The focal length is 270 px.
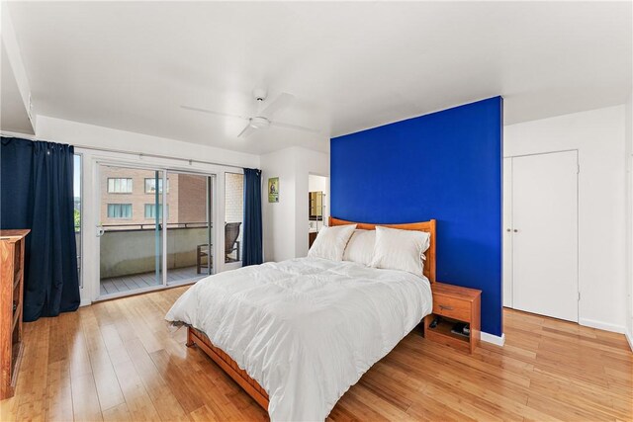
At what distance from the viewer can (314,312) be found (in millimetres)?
1666

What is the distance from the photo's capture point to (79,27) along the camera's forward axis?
171 cm

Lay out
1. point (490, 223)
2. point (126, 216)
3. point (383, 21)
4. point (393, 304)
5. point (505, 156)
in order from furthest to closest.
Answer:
point (126, 216), point (505, 156), point (490, 223), point (393, 304), point (383, 21)

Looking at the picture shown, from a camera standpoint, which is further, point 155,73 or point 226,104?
point 226,104

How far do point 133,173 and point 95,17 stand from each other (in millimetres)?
2996

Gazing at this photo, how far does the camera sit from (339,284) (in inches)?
90.3

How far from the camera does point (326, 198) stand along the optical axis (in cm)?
710

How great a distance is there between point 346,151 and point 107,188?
352 centimetres

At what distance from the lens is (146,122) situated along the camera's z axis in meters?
3.50

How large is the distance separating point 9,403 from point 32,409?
0.64 ft

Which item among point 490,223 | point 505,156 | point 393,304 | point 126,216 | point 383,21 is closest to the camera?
point 383,21

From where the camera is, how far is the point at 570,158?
3102 mm

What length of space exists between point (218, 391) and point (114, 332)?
166cm

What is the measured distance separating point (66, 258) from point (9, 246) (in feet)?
6.17

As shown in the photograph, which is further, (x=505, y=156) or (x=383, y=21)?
(x=505, y=156)

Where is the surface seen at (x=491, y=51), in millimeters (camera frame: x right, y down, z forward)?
(1252, -1142, 1943)

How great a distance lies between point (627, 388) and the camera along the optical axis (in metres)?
1.93

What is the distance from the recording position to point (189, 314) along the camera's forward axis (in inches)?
90.3

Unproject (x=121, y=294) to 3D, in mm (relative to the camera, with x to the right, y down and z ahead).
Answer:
(-2843, 1209, 3943)

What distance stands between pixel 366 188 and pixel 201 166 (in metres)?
2.88

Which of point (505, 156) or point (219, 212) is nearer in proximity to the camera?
point (505, 156)

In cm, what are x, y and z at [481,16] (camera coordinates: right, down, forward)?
(97, -114, 159)

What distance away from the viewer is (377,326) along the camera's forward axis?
6.24ft
